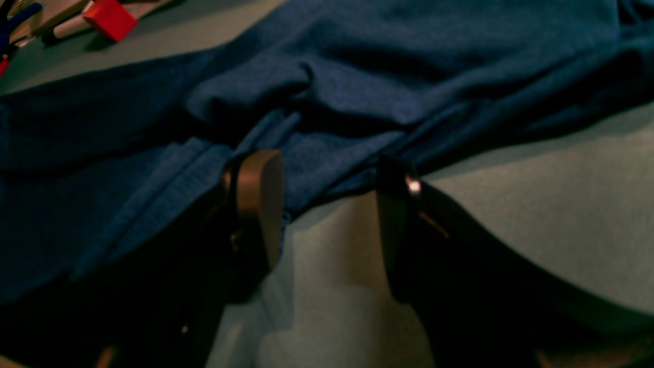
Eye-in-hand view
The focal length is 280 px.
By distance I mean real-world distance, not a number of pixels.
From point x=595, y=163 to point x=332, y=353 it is 11.6 cm.
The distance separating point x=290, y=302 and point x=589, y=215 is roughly 10.9 cm.
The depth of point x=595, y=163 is 9.9 cm.
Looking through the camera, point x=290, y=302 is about 10.9 cm away.
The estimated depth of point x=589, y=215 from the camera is 9.3 cm.
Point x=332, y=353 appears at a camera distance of 9.7 cm.
